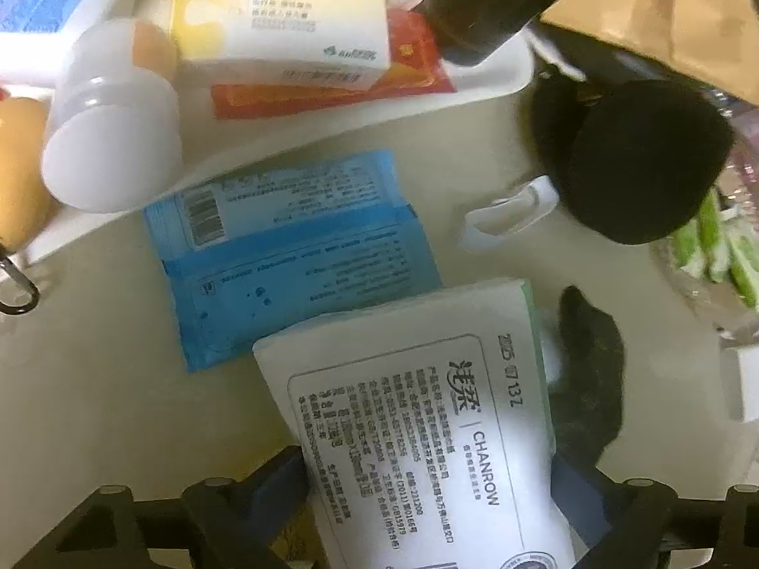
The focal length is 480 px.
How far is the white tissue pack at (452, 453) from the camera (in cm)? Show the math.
True size ≈ 7.2 cm
Edge pixels: (311, 483), (552, 432)
Size in the image = √((552 − 311)² + (483 − 432)²) = 246 px
Depth = focal length × true size / size in the image = 480 × 7.2 / 246 = 14.0 cm
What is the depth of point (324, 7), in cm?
18.7
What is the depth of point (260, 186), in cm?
19.2
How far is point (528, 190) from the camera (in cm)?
28.6
